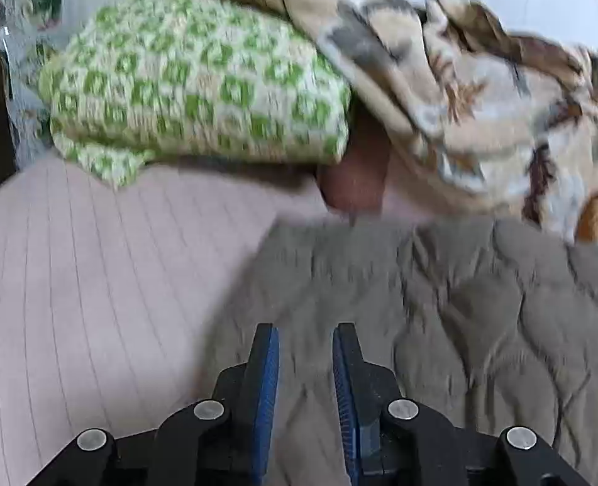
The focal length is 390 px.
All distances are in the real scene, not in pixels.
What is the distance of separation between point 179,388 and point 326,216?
1.109ft

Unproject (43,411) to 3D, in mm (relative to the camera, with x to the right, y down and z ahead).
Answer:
(-213, 141, 250)

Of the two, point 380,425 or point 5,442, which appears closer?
point 380,425

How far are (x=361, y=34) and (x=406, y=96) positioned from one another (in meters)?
0.100

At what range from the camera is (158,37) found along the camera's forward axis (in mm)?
472

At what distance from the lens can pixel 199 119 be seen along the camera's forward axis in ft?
1.564

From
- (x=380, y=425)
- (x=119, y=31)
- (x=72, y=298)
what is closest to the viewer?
(x=380, y=425)

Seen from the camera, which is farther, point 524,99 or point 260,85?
point 524,99

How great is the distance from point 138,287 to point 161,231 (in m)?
0.099

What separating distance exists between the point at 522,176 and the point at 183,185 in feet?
1.623

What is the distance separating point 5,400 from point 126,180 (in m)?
0.364

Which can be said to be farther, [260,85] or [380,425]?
[260,85]

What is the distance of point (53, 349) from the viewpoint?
30.3cm

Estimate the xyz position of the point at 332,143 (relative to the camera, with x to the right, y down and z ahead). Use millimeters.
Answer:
(41, -122, 462)

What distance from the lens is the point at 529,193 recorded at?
50.0cm

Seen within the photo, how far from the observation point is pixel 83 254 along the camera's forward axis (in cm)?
41.4

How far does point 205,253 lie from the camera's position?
17.59 inches

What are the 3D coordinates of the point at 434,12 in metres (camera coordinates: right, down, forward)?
(0.241, -0.412, 0.577)

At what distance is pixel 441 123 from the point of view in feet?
1.600

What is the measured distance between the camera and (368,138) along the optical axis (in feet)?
1.768

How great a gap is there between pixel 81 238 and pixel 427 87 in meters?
0.494

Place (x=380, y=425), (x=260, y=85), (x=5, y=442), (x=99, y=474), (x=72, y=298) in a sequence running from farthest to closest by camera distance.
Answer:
1. (x=260, y=85)
2. (x=72, y=298)
3. (x=5, y=442)
4. (x=380, y=425)
5. (x=99, y=474)

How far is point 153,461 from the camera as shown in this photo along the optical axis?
0.060m
